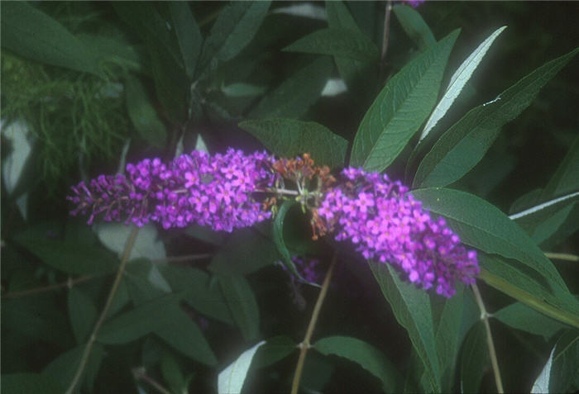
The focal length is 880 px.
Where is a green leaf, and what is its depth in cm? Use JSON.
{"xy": [482, 129], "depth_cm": 51.2}
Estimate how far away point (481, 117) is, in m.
0.502
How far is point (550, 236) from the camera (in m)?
0.618
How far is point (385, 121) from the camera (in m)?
0.517
